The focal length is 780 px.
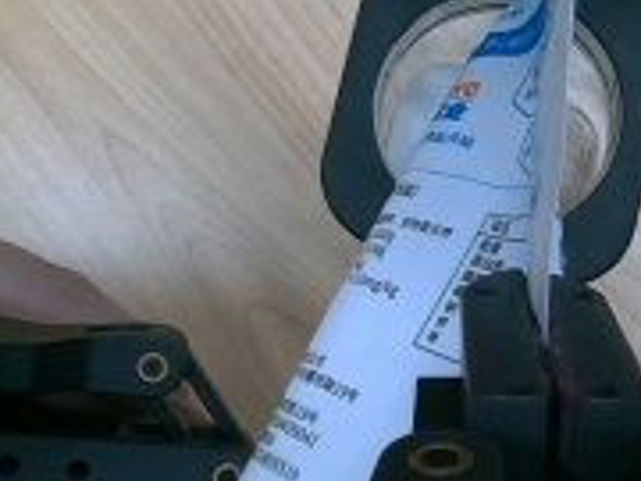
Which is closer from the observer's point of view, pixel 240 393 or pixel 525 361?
pixel 525 361

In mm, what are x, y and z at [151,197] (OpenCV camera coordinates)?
(-54, -13, 273)

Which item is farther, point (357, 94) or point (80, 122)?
point (80, 122)

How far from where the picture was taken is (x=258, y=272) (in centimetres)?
26.4

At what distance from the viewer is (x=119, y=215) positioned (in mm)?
274

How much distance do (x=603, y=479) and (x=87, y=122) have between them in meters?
0.238

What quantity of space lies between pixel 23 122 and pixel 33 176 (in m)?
0.018

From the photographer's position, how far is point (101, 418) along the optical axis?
0.121 m

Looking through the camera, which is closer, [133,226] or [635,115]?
[635,115]

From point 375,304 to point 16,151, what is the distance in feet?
0.614

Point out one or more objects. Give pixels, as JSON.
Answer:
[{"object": "black-collared glass jar", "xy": [632, 62]}]

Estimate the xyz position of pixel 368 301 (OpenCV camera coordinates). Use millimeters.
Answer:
(9, 11, 138)

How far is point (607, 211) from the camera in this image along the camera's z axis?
16.8 cm

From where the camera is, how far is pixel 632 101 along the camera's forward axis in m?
0.170

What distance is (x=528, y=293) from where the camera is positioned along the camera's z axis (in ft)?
0.362

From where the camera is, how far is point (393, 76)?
0.599ft

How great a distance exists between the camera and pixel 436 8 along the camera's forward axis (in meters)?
0.180

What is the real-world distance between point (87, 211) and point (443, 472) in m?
0.225
